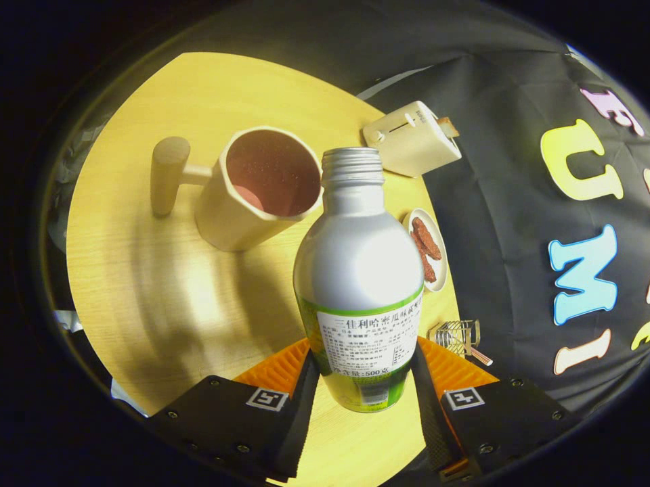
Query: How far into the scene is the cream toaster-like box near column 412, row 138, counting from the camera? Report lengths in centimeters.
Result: 36.7
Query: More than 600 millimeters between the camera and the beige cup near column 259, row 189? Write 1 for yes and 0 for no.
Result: 0
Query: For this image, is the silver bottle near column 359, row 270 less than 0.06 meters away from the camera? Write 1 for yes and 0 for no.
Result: 0
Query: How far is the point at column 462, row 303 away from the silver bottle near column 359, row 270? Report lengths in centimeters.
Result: 72.9
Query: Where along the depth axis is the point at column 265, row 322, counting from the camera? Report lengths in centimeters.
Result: 22.7
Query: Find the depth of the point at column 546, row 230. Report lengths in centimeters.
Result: 40.5
